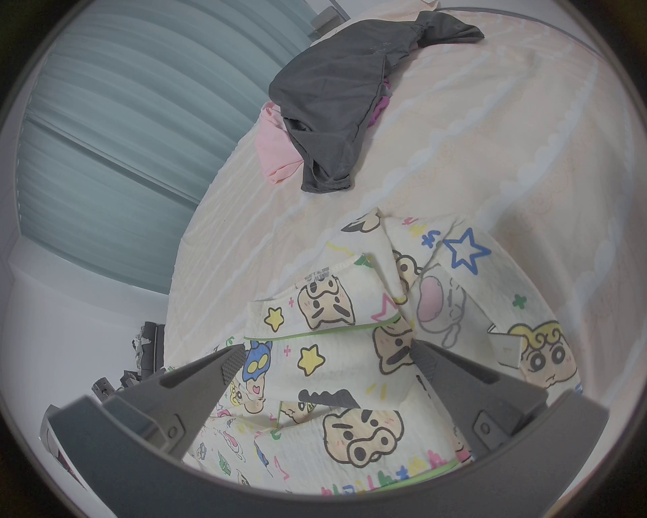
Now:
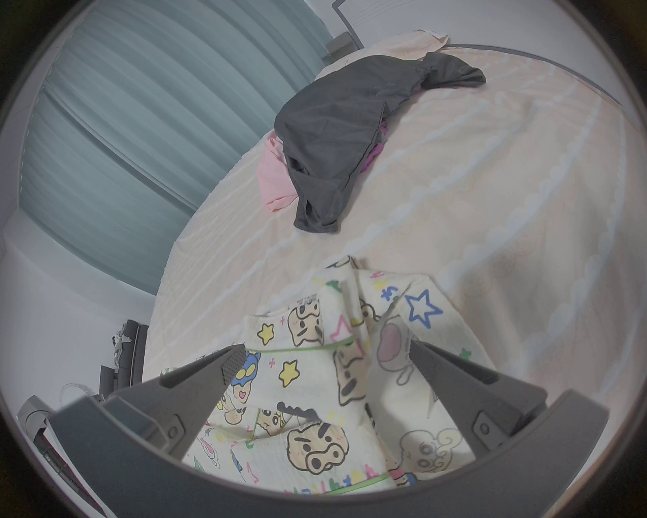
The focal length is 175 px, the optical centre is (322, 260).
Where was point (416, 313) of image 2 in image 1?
[459, 257]
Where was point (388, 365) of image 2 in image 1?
[430, 325]
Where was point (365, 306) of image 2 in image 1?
[402, 258]
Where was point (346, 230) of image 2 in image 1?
[362, 184]
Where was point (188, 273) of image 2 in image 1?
[197, 263]
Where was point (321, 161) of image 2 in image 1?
[325, 116]
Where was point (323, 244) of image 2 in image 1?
[337, 202]
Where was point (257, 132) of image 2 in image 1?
[251, 117]
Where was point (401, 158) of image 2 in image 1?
[411, 107]
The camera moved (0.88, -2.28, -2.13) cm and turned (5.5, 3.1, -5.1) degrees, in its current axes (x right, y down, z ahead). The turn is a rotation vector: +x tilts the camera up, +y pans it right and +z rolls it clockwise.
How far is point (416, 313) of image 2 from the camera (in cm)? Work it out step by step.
Match in image 1: (459, 257)
Lens distortion: too large to triangulate
Depth ≈ 11.0 cm
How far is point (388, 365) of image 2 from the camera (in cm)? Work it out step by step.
Match in image 1: (430, 325)
Lens distortion: too large to triangulate
Depth ≈ 10.9 cm
